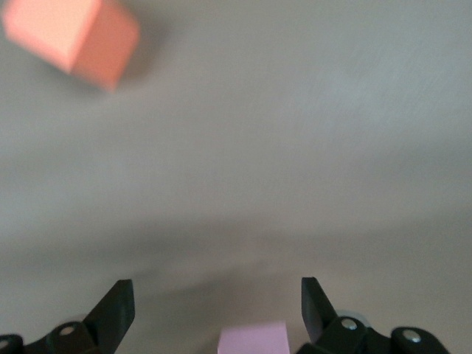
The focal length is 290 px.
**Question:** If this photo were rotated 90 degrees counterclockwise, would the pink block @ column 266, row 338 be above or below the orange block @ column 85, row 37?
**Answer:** above

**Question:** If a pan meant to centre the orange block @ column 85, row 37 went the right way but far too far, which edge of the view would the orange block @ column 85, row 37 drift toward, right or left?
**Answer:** right

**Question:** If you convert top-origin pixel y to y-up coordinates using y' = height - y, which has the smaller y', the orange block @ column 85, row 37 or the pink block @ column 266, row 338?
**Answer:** the pink block

